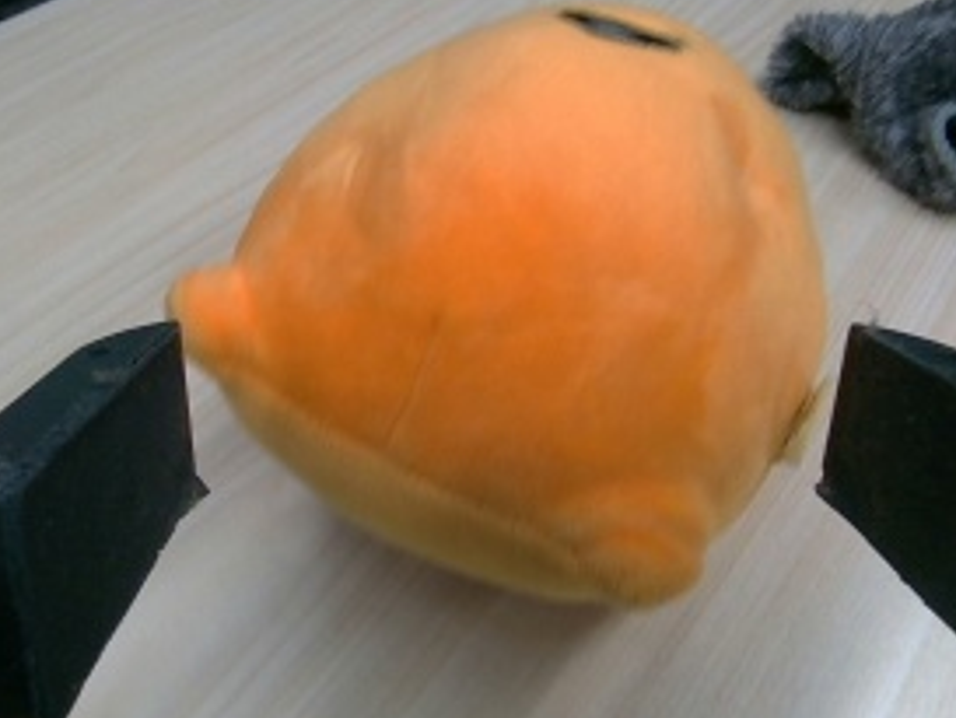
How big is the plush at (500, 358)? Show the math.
True size ≈ 12.0 cm
Edge pixels: (354, 523), (748, 81)
Size in the image = √((748 − 354)² + (523 − 81)²) = 592 px
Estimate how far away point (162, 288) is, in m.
0.267
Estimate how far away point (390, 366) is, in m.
0.127
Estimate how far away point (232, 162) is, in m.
0.315
